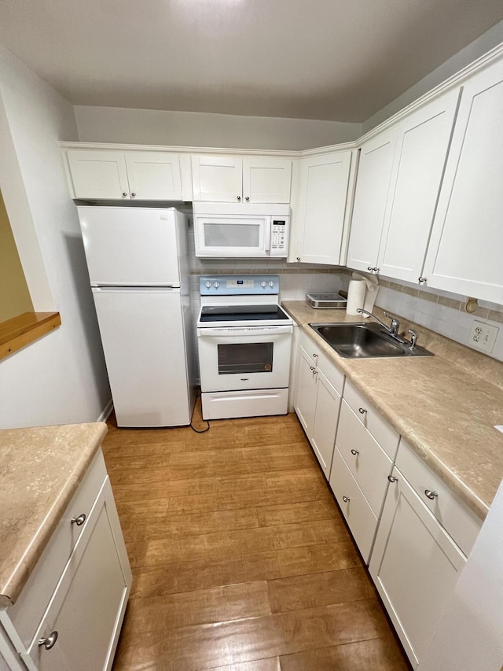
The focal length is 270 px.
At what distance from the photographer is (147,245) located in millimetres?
1791

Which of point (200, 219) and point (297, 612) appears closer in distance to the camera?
point (297, 612)

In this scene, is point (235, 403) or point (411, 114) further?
point (235, 403)

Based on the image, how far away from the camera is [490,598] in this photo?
55 centimetres

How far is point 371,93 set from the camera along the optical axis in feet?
5.90

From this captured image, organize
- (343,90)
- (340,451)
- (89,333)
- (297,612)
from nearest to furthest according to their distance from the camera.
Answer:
(297,612), (340,451), (343,90), (89,333)

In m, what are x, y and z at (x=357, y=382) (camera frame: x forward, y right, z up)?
(1.20, 0.48, -0.21)

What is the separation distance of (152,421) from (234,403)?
70cm

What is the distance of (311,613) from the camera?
3.82 ft

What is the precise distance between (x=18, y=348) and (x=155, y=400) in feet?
3.36

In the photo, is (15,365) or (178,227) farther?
(178,227)

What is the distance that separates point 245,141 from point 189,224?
0.81m

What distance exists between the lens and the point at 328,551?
4.56 feet

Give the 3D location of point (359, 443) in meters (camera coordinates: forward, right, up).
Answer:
(1.27, 0.51, -0.51)

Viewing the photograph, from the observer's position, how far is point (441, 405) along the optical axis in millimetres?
1030

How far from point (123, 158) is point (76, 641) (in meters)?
2.40

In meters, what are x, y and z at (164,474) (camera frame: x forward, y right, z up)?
(1.82, -0.59, -0.95)

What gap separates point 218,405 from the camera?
2303 mm

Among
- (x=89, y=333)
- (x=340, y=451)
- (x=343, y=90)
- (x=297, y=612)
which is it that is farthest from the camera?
(x=89, y=333)

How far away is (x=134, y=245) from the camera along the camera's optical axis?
1.78 metres

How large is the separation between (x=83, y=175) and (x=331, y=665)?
2.93 m

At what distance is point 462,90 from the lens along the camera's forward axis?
1.04 metres

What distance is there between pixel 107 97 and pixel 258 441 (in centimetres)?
274
